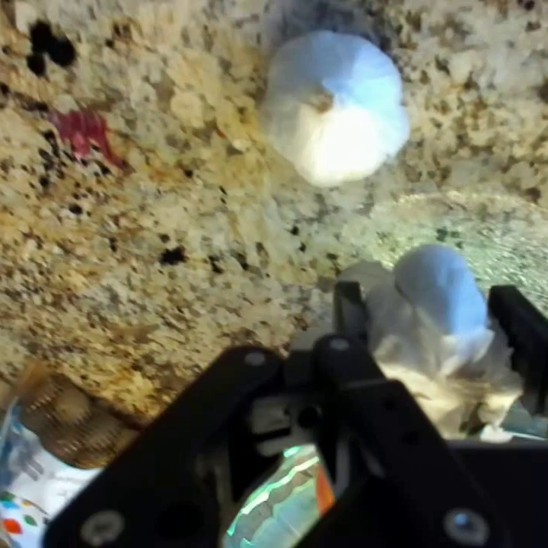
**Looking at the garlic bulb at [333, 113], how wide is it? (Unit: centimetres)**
5.9

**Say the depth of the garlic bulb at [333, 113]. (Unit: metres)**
0.206

